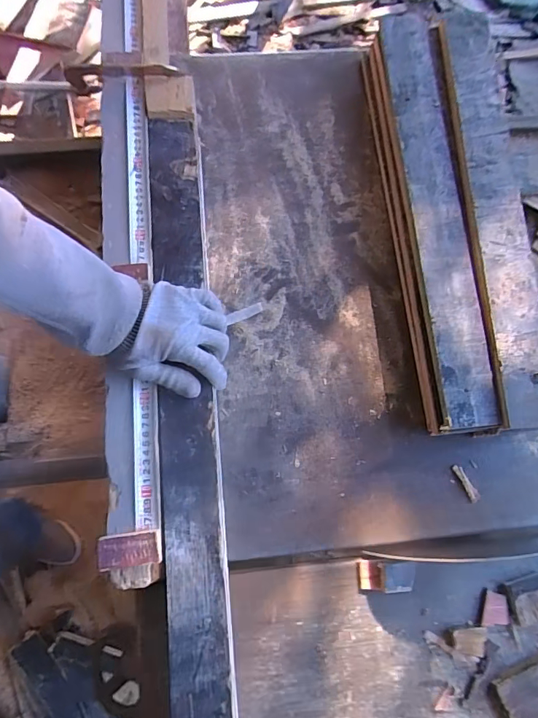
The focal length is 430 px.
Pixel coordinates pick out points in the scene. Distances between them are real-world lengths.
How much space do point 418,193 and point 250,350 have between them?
29.0 centimetres

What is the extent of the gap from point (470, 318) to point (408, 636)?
0.38 metres

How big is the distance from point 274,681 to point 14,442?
443 mm

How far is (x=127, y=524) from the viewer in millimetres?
454

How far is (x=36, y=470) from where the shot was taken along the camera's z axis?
0.56 m

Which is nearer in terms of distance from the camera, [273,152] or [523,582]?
[523,582]

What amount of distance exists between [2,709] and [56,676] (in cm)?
16.2

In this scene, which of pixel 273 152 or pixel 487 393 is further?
pixel 273 152

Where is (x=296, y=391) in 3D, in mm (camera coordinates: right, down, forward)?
(35, 41, 547)

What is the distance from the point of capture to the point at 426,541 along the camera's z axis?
1.680ft

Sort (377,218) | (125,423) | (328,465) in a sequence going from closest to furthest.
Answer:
(125,423) < (328,465) < (377,218)

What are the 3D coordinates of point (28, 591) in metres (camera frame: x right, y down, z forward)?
(-0.631, 0.609, 1.120)

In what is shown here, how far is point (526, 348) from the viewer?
48.6 centimetres

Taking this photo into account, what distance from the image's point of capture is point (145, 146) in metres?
0.55

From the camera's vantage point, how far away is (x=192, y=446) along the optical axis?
0.47m

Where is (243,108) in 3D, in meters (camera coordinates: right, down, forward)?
(-0.037, -0.366, 0.627)

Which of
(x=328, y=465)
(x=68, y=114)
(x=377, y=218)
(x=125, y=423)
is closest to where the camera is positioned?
(x=125, y=423)

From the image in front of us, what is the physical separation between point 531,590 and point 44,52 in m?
1.79

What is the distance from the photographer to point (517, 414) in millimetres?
473

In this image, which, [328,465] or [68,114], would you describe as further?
[68,114]

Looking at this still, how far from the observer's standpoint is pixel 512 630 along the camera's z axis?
49.9 centimetres

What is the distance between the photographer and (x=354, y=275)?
22.87 inches

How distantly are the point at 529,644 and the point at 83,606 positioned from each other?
3.418 ft
